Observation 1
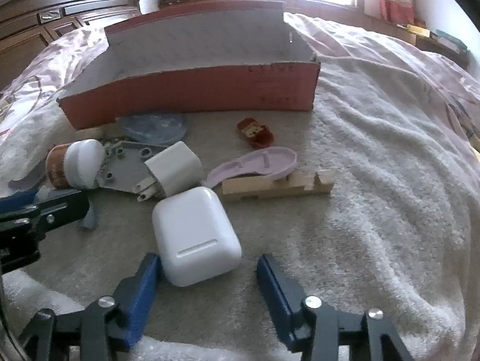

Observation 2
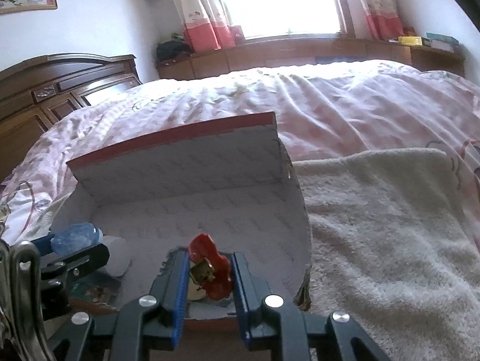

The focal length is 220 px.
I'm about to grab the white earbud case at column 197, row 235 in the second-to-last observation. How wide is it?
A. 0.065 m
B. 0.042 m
B. 0.042 m
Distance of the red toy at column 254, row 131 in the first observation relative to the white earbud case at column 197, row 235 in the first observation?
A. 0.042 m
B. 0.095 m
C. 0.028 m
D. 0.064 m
B. 0.095 m
